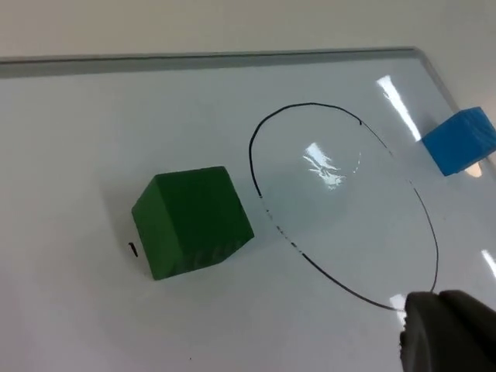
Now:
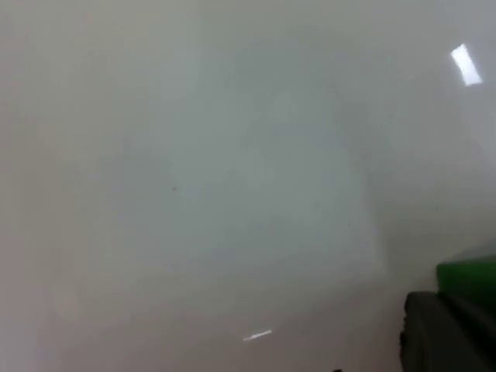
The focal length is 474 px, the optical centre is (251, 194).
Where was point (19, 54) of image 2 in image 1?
[5, 129]
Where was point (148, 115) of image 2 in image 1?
[58, 151]
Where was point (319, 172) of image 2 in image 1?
[134, 175]
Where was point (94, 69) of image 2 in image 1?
[35, 134]
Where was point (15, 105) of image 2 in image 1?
[4, 146]
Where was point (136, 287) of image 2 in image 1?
[54, 212]
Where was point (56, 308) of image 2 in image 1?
[22, 217]
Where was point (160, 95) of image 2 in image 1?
[63, 144]
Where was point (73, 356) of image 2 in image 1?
[29, 234]
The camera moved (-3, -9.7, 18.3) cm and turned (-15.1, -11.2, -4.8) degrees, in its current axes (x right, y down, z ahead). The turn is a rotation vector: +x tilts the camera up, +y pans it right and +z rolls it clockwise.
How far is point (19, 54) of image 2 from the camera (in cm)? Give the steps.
In image 1: (5, 129)
Lens distortion: small
With the camera's turn undone = (5, 129) rotated by (15.1, 11.2, 4.8) degrees = (111, -13)
Disparity in x = 111 - 19 = 92 px
Pixels from centre = 111 - 251 = -140 px
Depth = (focal length × move right - pixels from centre × move ahead) / disparity = (474 × (-3) - (-140) × 18.3) / 92 = (-1422 - (-2562)) / 92 = 1140 / 92 = 12.4 cm
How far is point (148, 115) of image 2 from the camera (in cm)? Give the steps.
In image 1: (58, 151)
Lens distortion: small
With the camera's turn undone = (58, 151) rotated by (15.1, 11.2, 4.8) degrees = (160, 12)
Disparity in y = 12 - 115 = -103 px
Pixels from centre = 12 - 194 = -182 px
Depth = (focal length × move down - pixels from centre × move ahead) / disparity = (474 × (-9.7) - (-182) × 18.3) / (-103) = (-4597.8 - (-3330.6)) / (-103) = -1267.2 / (-103) = 12.3 cm
